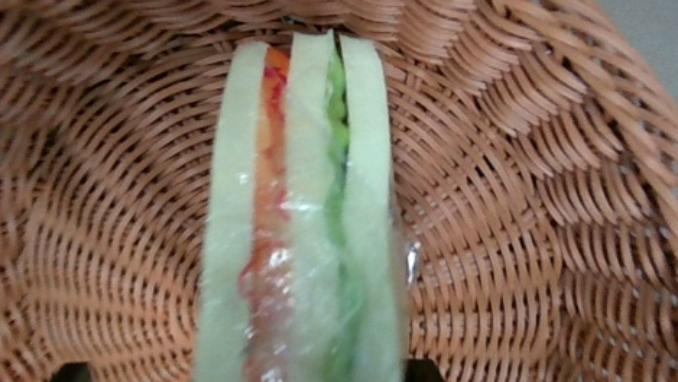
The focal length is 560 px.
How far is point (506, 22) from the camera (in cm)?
16.5
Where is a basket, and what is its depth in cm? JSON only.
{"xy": [550, 181], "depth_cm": 19.8}
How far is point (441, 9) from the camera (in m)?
0.171
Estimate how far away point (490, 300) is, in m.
0.220
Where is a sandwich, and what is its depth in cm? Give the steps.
Pixel: (297, 311)
Endpoints: (201, 273), (408, 292)
Span in the image = sqrt((408 - 201)^2 + (292 - 273)^2) = 208 px
Actual span: about 5.7 cm
Depth = focal length * actual span / span in the image = 560 * 5.7 / 208 = 15.3 cm
